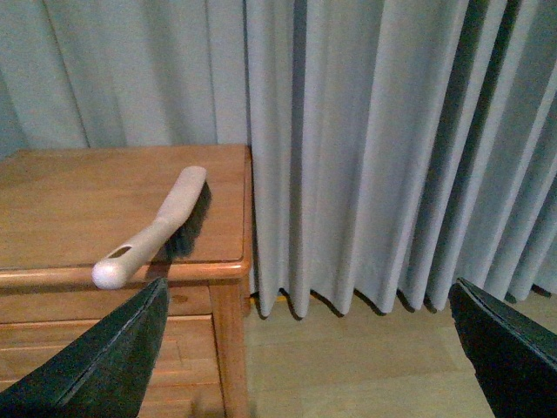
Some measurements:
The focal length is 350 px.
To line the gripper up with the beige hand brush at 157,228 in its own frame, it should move 0.13 metres to the left and 0.12 metres down.
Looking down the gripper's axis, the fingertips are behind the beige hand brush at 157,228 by 0.22 metres.
